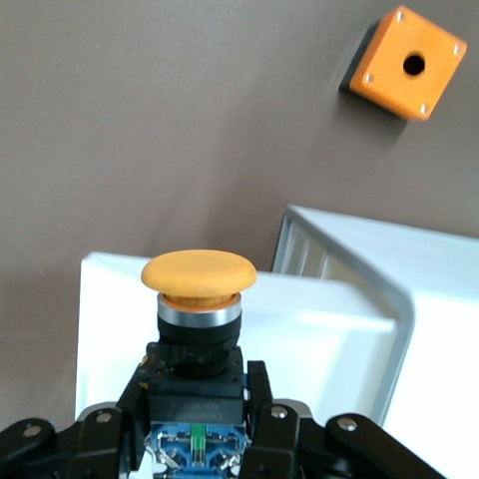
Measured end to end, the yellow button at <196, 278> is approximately 4 cm.
